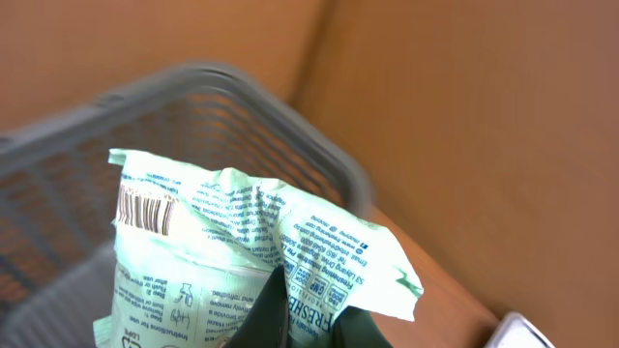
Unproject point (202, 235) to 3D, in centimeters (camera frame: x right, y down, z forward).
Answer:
(-3.6, 2.0, 10.4)

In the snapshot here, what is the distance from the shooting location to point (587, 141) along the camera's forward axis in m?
0.428

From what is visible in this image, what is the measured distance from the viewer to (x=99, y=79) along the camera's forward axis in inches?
15.78

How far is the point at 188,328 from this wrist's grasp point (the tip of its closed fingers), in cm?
4.4

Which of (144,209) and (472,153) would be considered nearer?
(144,209)

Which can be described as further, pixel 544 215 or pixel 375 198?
pixel 375 198

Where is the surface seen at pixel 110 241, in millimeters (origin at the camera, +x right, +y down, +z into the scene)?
(-305, 101, 474)

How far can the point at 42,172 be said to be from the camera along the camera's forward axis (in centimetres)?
32.3

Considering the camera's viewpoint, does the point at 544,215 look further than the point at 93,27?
Yes

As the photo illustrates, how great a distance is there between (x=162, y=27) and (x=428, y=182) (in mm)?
537

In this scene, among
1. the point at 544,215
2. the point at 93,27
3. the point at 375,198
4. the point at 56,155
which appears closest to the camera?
the point at 56,155

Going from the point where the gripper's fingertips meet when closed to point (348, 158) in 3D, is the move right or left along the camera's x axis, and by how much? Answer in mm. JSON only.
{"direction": "right", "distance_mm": 46}

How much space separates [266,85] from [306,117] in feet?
0.550

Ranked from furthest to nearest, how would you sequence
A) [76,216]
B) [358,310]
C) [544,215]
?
[544,215] → [76,216] → [358,310]

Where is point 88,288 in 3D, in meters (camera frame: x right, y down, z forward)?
(-0.313, 0.160, 0.437)

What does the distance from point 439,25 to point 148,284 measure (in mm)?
547

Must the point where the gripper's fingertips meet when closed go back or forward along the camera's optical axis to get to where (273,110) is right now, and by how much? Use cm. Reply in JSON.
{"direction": "forward", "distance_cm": 30.9}

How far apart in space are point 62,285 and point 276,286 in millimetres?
499

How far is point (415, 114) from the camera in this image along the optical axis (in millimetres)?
597

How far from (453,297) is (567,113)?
0.410 meters

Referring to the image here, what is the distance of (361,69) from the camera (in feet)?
2.106

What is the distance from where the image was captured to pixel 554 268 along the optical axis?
1.758ft

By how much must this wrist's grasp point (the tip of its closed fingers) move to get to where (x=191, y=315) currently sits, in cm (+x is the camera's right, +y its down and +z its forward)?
(-3.8, 1.3, 0.8)

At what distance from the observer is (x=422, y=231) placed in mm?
709

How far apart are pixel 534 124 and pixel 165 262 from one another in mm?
533

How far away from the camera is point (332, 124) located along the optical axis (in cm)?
76.8

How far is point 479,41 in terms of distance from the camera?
467mm
